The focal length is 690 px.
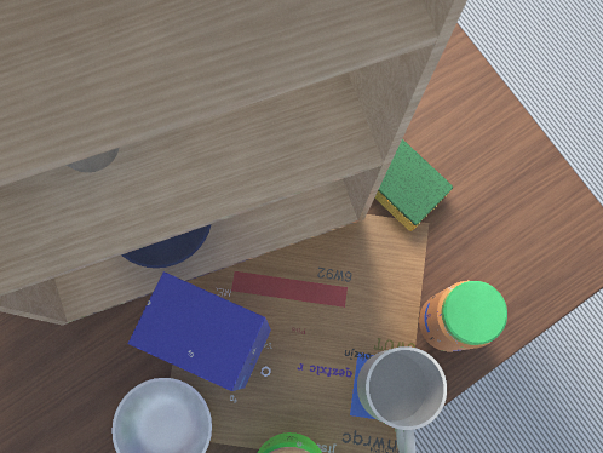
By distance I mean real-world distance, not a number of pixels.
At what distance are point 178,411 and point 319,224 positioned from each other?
0.811 feet

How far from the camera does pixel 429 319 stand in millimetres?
679

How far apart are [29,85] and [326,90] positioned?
27.5 cm

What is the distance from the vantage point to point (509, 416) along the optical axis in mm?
1307

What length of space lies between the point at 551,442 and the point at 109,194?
107.7cm

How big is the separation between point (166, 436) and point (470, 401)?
2.540 feet

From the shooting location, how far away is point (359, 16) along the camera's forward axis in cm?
34.9

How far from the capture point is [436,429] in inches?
51.16

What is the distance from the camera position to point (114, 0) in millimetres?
348

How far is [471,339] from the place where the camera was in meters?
0.618

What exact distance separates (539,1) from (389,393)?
1.107 meters

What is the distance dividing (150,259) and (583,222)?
0.478m

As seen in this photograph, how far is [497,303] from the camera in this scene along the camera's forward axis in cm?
62.5

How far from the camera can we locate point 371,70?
49.3 centimetres

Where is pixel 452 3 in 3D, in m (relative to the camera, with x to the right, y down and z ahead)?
(0.069, -0.102, 0.316)

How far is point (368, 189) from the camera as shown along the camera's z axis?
0.642m

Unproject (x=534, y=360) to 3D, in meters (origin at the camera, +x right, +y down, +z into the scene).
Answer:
(0.456, 0.262, 1.330)

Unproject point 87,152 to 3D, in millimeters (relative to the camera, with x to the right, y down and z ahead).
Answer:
(-103, -36, 332)
